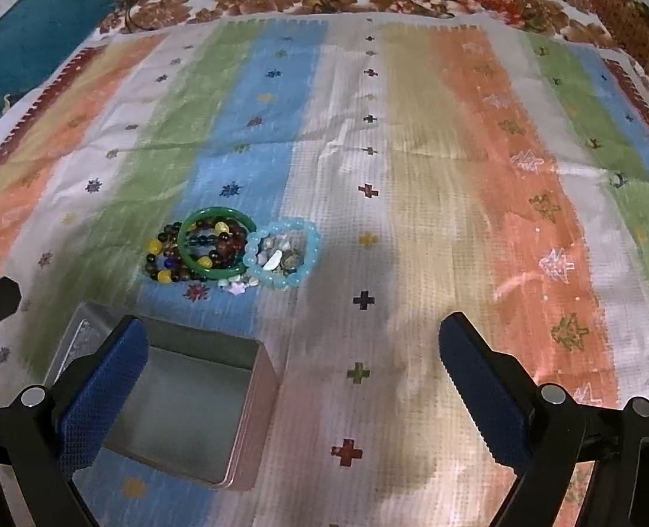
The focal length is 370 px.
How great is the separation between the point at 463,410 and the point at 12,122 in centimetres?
85.0

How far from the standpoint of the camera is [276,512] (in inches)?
7.71

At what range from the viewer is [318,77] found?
45.9cm

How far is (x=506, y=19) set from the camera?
561mm

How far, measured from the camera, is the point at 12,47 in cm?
48.5

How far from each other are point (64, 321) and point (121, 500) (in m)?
0.171

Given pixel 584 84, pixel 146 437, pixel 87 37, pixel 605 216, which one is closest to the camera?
pixel 146 437

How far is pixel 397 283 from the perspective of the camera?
288 millimetres

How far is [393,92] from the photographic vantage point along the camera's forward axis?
1.415 ft

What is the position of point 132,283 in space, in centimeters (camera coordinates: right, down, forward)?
(-17.5, 2.2, 30.2)

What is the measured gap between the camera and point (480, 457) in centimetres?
21.4

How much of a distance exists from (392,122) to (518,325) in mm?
264

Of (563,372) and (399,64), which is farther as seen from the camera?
(399,64)

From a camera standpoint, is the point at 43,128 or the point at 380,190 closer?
the point at 380,190

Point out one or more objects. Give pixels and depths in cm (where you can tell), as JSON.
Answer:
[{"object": "light blue beaded bracelet", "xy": [281, 255]}, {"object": "green bangle", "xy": [215, 249]}, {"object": "striped cloth", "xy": [419, 190], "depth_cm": 33.8}]

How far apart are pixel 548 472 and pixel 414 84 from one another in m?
0.486

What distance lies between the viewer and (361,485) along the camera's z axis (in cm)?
20.3

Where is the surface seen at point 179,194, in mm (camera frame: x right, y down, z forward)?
(-154, -72, 362)
